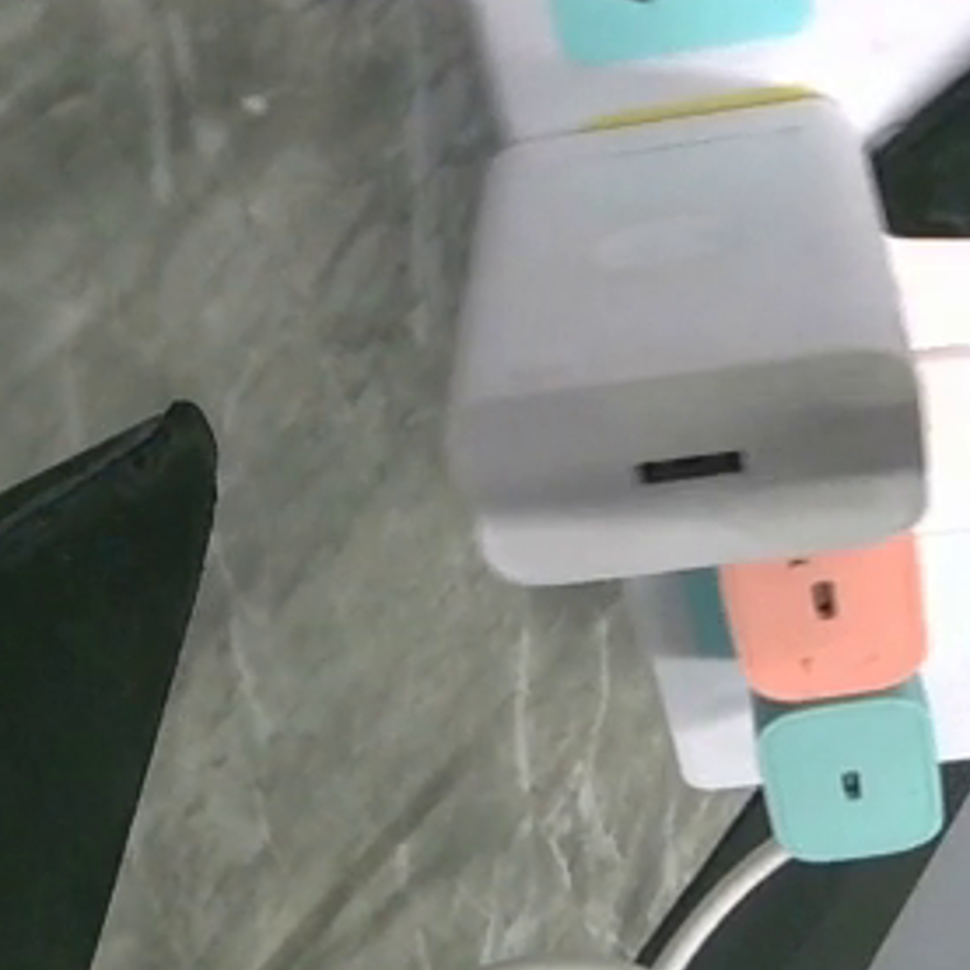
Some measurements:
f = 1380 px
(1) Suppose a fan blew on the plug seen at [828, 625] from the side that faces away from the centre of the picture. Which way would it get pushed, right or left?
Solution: left
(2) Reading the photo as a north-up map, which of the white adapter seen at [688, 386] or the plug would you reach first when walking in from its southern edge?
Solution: the plug
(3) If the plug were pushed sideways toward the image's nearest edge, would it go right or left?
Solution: right
